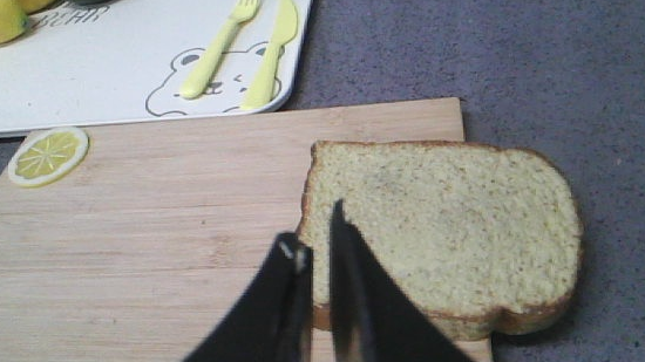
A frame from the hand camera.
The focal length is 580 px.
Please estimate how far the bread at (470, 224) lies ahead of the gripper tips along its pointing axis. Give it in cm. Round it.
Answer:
16 centimeters
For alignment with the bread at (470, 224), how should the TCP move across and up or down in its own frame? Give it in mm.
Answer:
Right: 78 millimeters, then down: 83 millimeters
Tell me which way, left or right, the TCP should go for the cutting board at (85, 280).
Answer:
Left
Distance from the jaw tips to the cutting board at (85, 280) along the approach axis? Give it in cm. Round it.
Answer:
18 centimeters
